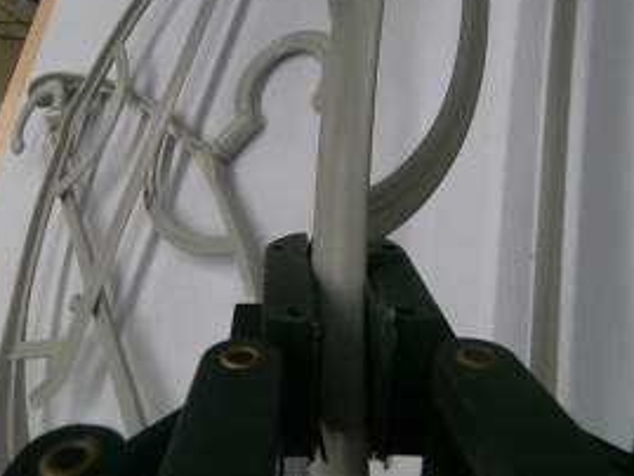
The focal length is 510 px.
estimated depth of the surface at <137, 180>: 11.3 inches.
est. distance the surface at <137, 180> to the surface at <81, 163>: 2.6 inches.
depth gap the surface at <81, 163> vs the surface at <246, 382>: 10.1 inches.
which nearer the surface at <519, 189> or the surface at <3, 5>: The surface at <519, 189>.
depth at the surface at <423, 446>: 3.2 inches.
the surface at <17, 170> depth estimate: 16.3 inches.
